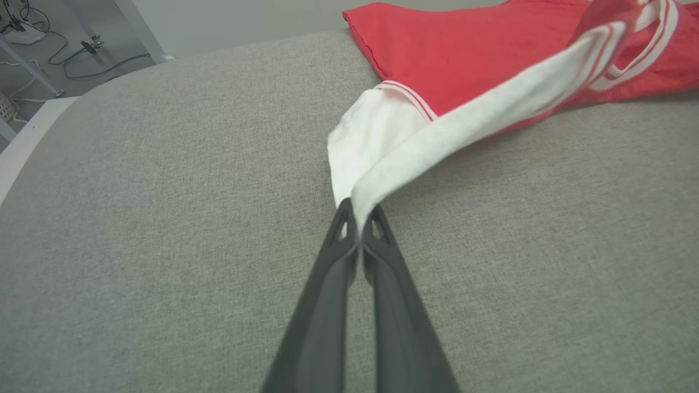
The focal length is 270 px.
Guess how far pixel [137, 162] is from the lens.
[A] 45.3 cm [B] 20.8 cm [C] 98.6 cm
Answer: B
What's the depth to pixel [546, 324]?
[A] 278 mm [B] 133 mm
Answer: B
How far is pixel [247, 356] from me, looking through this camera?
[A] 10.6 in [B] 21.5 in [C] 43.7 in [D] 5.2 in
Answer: D
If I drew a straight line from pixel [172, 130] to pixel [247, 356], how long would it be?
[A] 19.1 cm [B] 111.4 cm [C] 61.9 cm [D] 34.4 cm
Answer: A
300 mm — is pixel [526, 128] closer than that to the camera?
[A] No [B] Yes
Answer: B
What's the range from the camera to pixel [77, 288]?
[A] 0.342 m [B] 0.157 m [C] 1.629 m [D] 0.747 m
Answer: B
